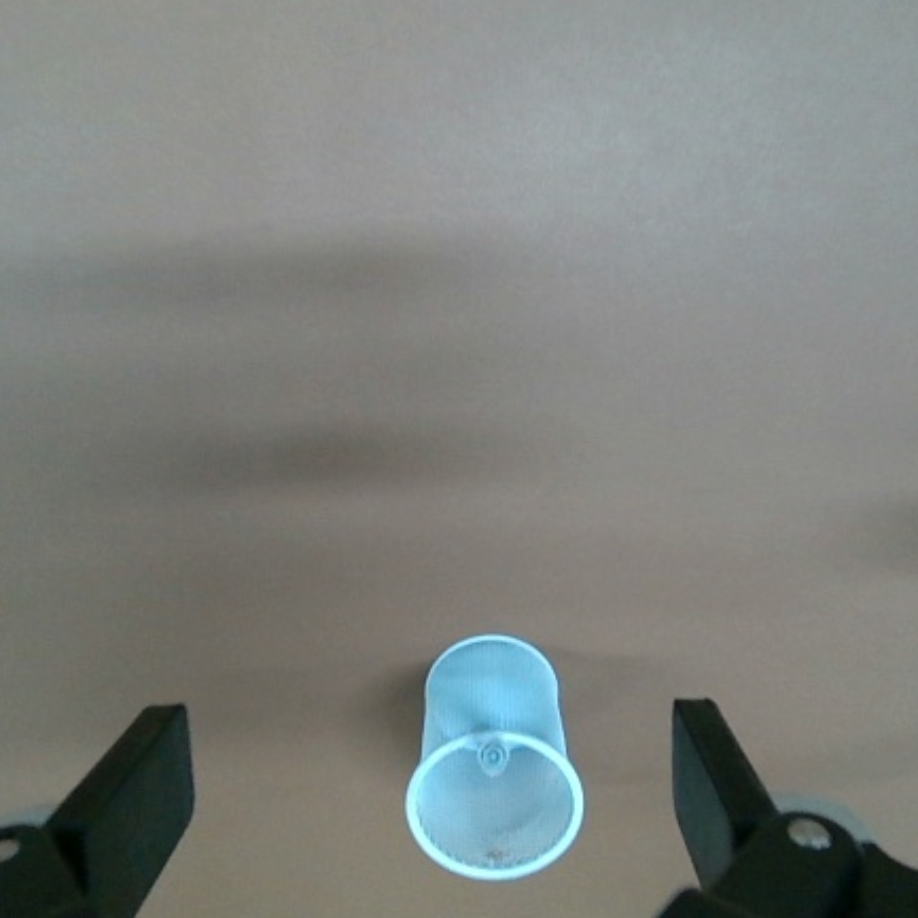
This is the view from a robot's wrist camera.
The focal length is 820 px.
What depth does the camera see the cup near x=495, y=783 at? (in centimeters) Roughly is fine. 49 cm
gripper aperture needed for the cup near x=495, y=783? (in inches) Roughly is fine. 3 in
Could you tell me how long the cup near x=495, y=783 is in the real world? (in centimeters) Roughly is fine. 13 cm
